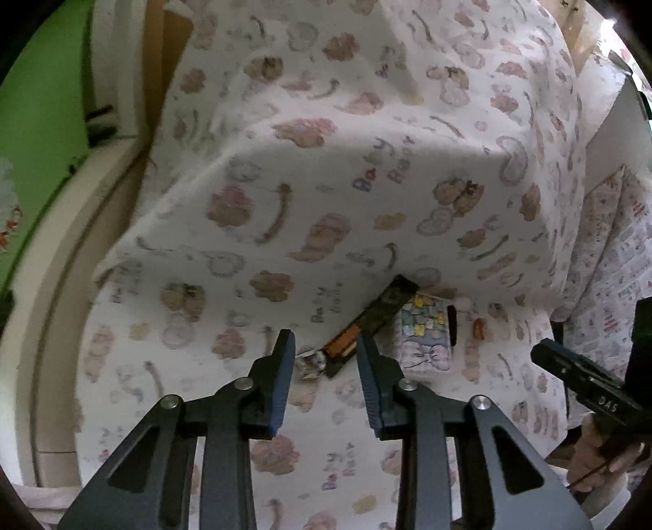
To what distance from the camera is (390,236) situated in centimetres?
16.0

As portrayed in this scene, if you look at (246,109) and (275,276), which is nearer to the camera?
(246,109)

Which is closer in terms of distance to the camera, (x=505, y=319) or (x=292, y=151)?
(x=292, y=151)

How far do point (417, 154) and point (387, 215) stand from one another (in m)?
0.042

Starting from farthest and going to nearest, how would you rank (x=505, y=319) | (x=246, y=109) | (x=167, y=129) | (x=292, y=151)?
(x=505, y=319), (x=167, y=129), (x=246, y=109), (x=292, y=151)

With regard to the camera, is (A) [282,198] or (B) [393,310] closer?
(A) [282,198]

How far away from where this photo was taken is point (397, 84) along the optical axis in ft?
0.484

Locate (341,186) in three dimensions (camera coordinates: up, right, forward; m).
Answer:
(0.044, 0.009, 0.123)

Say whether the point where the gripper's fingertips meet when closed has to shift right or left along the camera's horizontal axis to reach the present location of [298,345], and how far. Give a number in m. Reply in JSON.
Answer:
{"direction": "left", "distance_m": 0.019}

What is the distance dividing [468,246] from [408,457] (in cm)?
16.9

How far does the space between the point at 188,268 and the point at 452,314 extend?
236 millimetres

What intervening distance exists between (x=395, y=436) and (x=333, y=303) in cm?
14.7

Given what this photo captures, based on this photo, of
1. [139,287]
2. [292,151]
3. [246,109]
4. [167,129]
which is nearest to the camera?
[292,151]

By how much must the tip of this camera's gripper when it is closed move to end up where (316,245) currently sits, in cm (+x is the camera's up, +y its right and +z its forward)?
(5.1, -0.4, 2.5)

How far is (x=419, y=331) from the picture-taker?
0.178 m

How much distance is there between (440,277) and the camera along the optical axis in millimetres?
208

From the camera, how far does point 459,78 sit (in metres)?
0.135

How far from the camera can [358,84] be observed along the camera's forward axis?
155 mm

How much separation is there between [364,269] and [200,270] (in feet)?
0.416

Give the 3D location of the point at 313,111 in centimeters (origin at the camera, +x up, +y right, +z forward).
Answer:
(9.6, -0.7, 12.9)

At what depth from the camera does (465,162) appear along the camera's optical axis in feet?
0.370

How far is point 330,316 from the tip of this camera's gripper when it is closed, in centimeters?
7.0

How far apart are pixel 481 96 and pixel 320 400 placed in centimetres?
25.9

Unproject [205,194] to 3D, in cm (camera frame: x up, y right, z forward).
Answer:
(4.1, -6.3, 11.7)

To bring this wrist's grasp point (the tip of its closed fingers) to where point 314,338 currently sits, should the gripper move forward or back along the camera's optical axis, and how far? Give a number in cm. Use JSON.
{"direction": "forward", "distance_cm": 5.7}

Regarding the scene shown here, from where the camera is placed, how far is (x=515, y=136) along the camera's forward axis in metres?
0.110

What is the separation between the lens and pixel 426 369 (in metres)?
0.163
